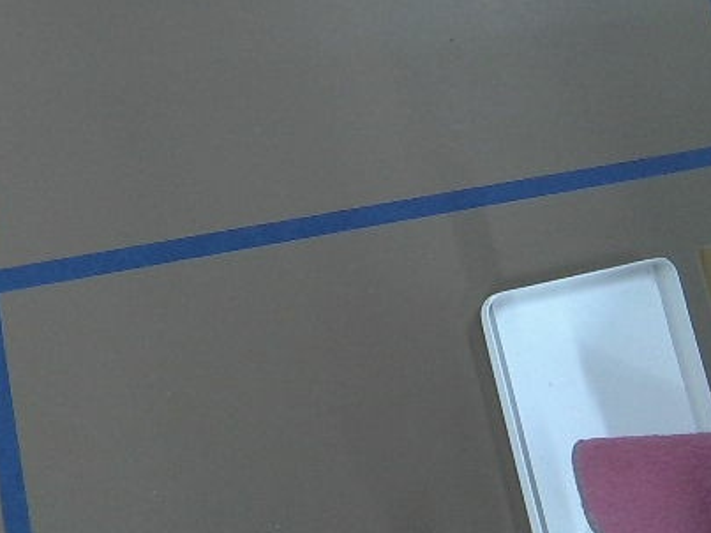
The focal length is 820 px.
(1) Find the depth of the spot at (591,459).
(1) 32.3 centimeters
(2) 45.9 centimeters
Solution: 1
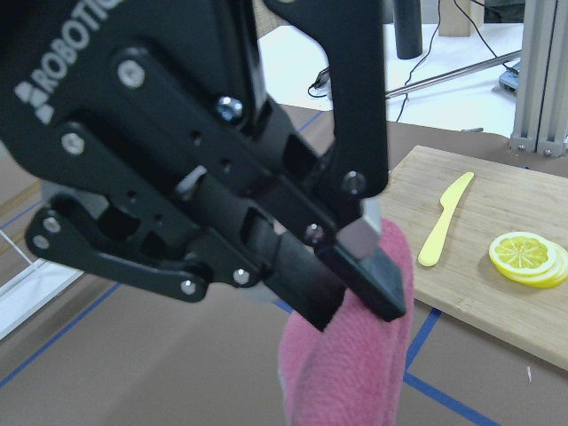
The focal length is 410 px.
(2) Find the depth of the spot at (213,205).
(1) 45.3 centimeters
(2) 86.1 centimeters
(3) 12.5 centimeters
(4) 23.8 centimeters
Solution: 3
